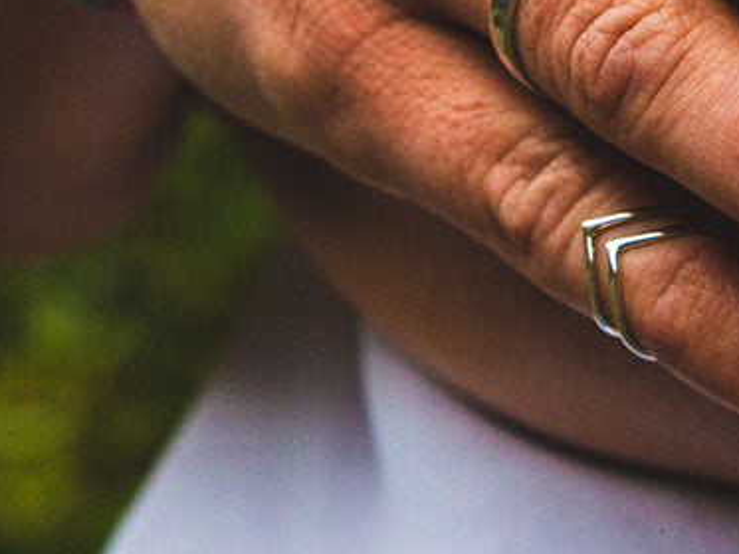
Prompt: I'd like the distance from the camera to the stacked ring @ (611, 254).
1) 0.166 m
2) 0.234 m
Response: 2) 0.234 m

